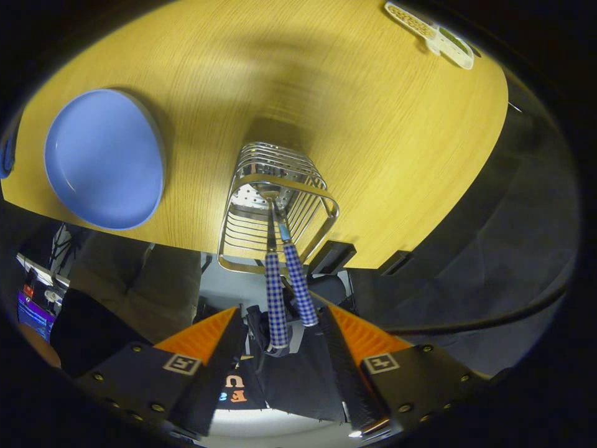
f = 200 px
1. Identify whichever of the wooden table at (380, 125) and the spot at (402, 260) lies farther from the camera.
spot at (402, 260)
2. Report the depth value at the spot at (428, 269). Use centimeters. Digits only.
67.7
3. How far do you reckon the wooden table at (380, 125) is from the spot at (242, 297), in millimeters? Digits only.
1618
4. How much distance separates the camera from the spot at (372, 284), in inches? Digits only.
39.5
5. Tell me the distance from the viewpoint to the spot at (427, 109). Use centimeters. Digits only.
17.1
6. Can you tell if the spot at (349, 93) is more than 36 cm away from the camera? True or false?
False
